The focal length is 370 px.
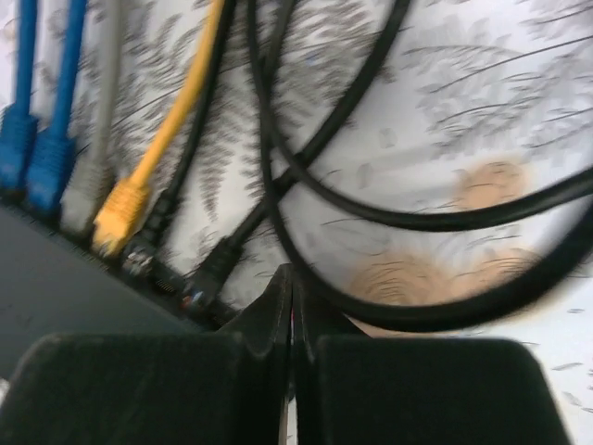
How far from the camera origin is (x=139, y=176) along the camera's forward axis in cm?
13.8

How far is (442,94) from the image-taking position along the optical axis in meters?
0.117

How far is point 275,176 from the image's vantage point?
13.9 centimetres

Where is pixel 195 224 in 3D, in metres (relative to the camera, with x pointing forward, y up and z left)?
(0.154, 0.001, 0.043)

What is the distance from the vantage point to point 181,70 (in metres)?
0.131

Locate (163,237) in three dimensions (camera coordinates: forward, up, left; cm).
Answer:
(15.9, -0.5, 5.8)

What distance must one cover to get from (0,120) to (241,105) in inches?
3.67

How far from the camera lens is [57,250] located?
0.469 feet

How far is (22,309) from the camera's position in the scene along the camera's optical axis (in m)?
0.159

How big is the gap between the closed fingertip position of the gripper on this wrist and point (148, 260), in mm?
61

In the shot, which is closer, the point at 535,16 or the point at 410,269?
the point at 535,16

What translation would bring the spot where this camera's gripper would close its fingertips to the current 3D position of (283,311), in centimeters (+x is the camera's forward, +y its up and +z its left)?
(-5.4, -0.3, 0.2)

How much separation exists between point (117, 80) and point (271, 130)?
0.064 metres

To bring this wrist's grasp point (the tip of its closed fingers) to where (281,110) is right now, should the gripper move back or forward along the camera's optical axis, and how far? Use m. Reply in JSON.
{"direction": "back", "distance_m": 0.020}

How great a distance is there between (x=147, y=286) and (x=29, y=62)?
0.092 meters

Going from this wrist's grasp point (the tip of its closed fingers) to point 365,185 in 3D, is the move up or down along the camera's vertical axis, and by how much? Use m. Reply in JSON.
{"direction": "up", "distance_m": 0.034}

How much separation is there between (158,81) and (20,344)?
0.138m

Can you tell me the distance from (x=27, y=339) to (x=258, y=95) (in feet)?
0.501

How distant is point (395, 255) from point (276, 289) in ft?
0.174

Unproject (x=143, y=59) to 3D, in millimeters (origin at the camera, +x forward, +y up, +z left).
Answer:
(132, 61, 56)

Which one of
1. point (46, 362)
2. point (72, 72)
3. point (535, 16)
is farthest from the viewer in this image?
point (72, 72)

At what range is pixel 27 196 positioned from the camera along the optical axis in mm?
147

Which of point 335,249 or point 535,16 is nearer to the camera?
point 535,16

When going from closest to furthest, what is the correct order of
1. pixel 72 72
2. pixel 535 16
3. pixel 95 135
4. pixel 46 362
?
pixel 46 362 < pixel 535 16 < pixel 72 72 < pixel 95 135

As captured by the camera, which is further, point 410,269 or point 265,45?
point 410,269

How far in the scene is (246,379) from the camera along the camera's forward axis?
0.040 meters

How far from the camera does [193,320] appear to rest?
0.485ft
